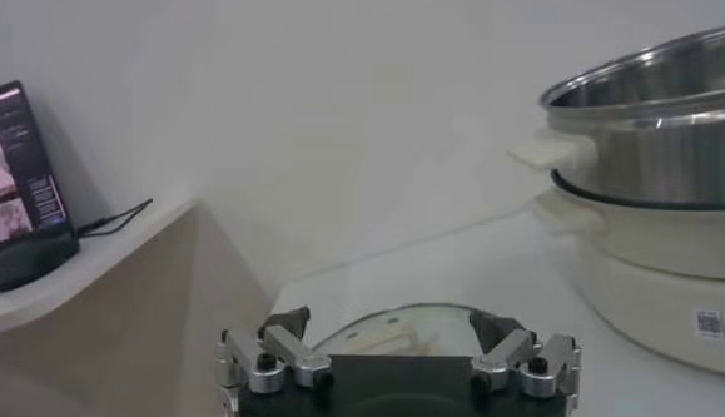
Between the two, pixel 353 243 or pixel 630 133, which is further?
pixel 353 243

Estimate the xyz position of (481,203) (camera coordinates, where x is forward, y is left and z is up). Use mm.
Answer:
(683, -199, 8)

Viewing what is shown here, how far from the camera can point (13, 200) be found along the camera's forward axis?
2.173 ft

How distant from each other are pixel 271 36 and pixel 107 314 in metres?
0.604

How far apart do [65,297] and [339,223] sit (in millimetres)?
397

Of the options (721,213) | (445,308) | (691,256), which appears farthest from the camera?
(445,308)

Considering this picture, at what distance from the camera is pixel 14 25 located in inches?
25.16

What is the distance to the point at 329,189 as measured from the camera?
694 millimetres

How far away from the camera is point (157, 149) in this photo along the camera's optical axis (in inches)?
27.14

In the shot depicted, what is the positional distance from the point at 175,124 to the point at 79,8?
0.209 metres

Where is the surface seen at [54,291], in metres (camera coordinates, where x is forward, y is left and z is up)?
(0.414, 0.306, -0.082)

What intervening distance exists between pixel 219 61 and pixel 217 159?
15.3 cm

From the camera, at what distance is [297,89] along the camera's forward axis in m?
0.645

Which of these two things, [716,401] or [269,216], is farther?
[269,216]

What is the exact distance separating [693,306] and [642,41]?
0.458 m

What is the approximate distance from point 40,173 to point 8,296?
0.942 feet

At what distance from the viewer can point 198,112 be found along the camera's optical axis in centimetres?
66.6

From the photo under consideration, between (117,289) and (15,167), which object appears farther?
(117,289)

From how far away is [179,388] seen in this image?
2.775ft

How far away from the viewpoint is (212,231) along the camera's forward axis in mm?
730

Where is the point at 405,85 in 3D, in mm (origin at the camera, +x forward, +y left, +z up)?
(632, -66, 188)

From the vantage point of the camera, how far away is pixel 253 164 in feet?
2.256

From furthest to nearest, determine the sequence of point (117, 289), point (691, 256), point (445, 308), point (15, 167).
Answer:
1. point (117, 289)
2. point (15, 167)
3. point (445, 308)
4. point (691, 256)
